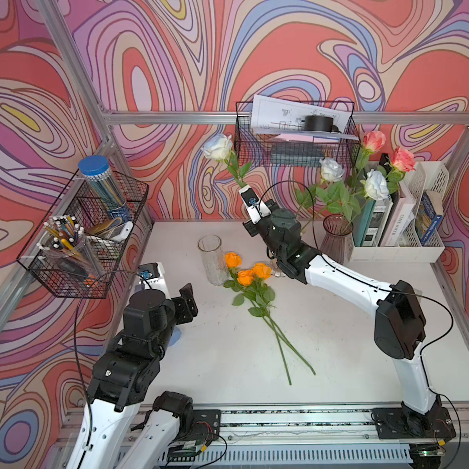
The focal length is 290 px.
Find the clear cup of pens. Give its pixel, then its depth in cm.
(64, 240), 57.4 cm
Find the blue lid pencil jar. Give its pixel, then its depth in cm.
(96, 168), 70.3 cm
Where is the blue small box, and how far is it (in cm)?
(427, 221), 103.0 cm
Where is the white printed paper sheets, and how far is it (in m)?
(267, 113), 0.865 m
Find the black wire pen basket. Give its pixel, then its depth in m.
(85, 243), 0.669 m
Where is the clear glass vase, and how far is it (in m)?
(213, 257), 0.906 m
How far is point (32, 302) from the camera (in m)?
0.671
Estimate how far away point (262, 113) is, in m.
0.864
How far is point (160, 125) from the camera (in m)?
0.949
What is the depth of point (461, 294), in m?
1.025
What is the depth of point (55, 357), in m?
0.739
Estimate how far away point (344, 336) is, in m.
0.907
